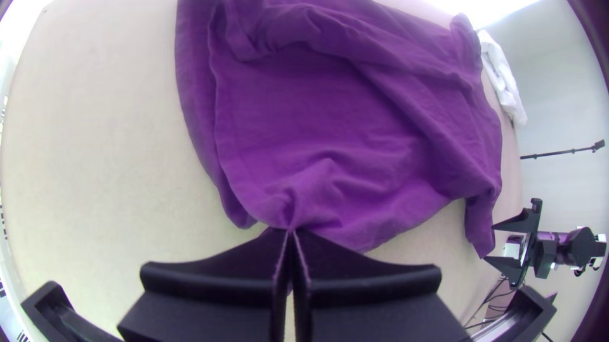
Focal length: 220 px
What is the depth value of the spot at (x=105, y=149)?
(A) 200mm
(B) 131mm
B

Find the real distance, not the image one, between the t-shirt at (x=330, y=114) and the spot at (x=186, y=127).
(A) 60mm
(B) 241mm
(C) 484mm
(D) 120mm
D

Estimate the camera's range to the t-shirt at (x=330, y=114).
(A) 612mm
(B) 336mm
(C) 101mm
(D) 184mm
D

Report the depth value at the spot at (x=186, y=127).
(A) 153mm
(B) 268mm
A

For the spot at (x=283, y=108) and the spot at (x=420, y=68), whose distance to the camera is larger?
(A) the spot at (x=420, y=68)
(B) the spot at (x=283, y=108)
A

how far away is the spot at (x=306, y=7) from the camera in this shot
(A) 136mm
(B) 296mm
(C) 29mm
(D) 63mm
A

